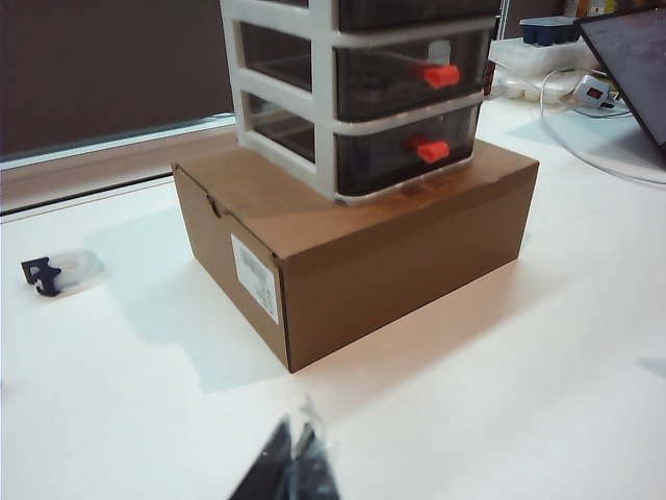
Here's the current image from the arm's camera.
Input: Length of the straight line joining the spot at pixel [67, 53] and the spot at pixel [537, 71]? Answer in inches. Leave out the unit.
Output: 27.9
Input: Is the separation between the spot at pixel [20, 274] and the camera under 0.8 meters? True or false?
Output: True
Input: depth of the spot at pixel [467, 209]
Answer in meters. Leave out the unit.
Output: 0.347
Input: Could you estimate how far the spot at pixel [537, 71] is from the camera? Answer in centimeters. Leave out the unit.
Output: 80.6
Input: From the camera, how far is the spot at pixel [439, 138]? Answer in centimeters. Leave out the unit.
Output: 34.1
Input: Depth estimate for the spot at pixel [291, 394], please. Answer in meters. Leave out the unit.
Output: 0.294
